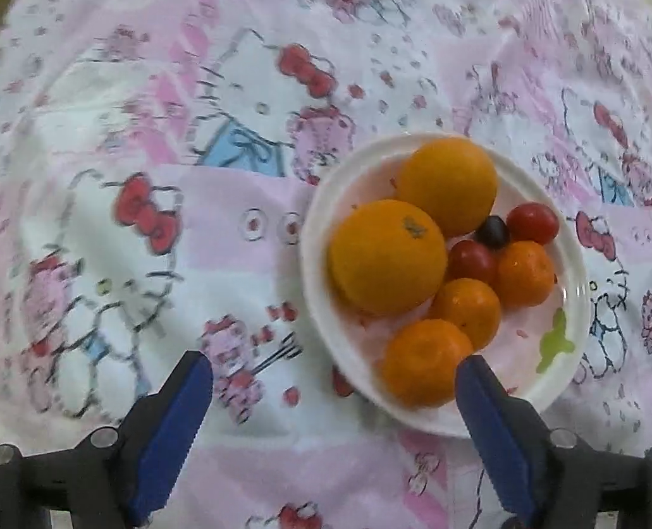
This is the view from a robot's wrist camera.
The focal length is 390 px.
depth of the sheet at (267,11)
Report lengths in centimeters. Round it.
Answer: approx. 27 cm
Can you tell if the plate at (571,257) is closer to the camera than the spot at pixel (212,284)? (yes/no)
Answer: no
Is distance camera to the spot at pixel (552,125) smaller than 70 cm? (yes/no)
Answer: yes
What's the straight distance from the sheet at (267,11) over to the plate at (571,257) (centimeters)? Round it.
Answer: approx. 31 cm
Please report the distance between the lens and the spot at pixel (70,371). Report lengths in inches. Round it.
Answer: approx. 6 in
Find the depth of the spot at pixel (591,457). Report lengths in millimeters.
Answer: approx. 61 mm
